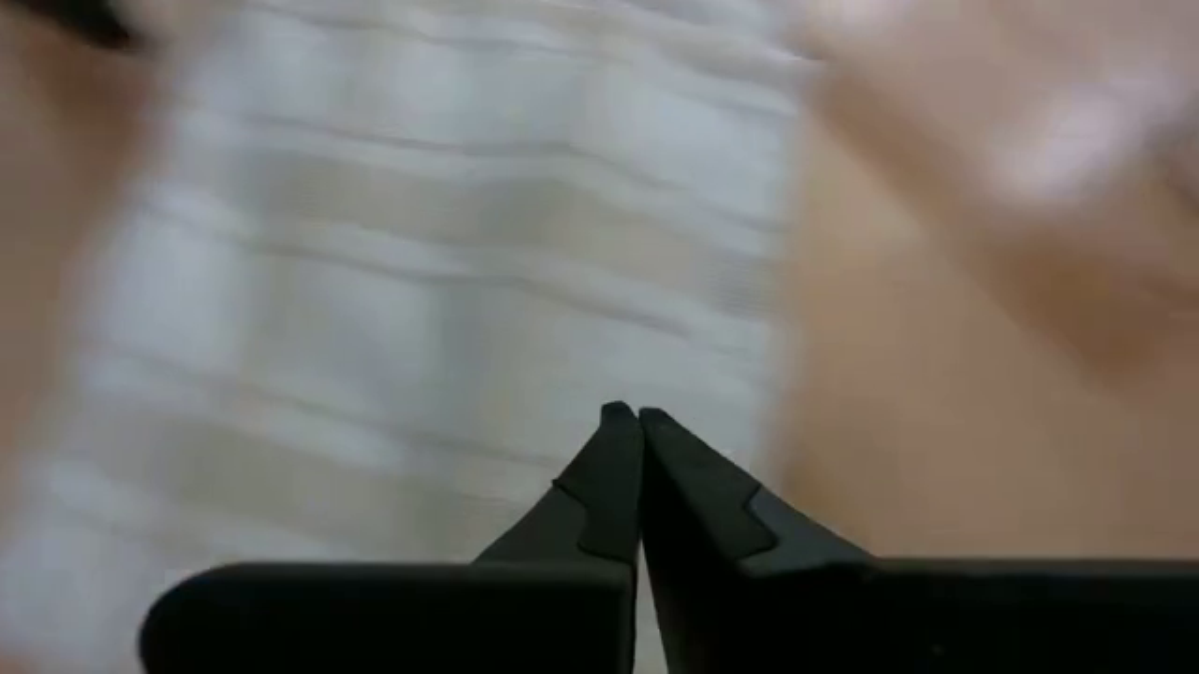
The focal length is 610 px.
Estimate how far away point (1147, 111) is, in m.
0.21
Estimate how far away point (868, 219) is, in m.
0.20
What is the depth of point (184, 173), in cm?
22.5
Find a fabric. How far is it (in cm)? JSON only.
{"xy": [439, 244], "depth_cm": 20.8}
